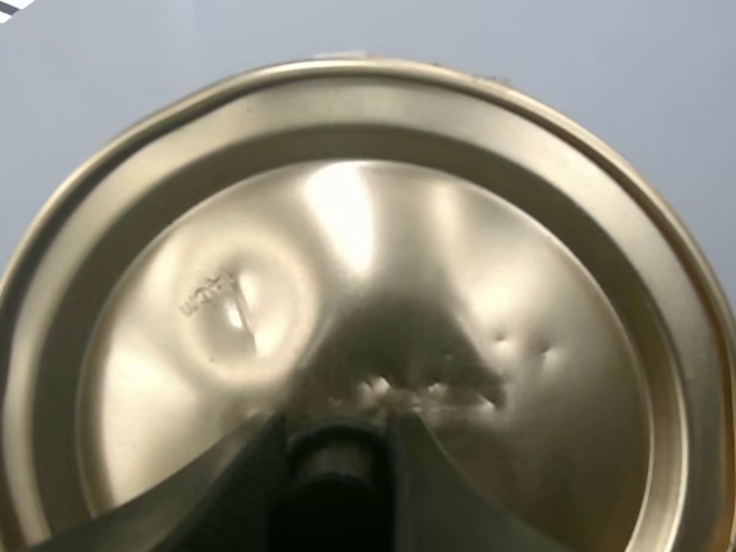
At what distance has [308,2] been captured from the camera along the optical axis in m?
0.349

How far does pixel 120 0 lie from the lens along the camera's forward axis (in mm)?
363

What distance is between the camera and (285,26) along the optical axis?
35.1 centimetres

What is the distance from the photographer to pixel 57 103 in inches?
14.69

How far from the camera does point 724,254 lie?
1.257 ft

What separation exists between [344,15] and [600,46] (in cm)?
15.3

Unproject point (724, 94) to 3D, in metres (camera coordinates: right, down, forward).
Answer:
(0.222, -0.113, 0.350)

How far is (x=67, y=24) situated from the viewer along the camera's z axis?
0.369 meters

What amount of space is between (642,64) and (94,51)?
13.14 inches

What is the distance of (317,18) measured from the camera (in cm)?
34.9

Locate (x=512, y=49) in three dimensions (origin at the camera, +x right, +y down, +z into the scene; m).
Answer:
(0.085, -0.132, 0.338)

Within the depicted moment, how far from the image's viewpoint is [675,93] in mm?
346

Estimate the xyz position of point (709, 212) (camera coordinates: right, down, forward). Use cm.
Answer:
(22.7, -4.2, 37.3)

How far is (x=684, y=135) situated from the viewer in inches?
13.93
